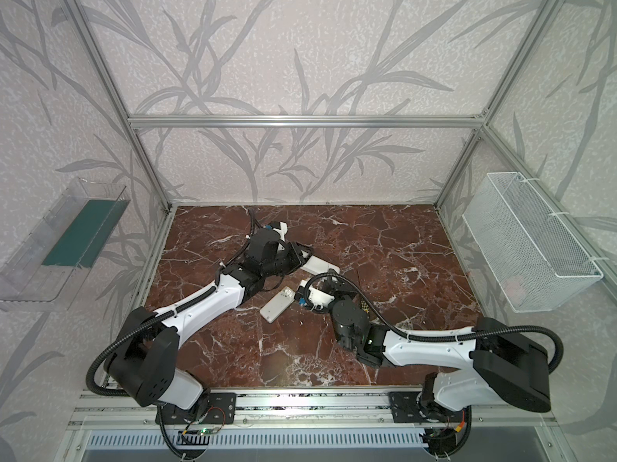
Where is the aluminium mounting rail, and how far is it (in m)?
(90, 411), 0.767 m
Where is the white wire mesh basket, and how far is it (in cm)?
(539, 264), 63.9 cm
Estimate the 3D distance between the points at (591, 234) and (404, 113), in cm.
60.3
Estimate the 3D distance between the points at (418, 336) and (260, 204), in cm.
87.8
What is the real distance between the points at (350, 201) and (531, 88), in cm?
69.1
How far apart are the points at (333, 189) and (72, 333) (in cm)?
101.0
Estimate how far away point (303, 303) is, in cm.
68.6
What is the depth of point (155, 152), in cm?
108.5
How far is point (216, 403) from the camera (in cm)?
75.8
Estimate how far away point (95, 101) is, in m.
0.842
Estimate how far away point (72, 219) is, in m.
0.748
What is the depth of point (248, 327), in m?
0.904
